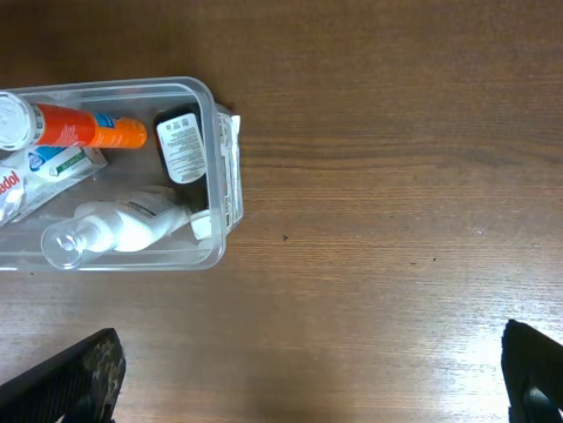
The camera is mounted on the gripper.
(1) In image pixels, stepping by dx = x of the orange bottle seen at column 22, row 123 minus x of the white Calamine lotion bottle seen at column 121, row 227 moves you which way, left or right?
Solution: left
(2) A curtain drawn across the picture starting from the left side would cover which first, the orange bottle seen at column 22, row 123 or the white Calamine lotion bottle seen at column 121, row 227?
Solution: the orange bottle
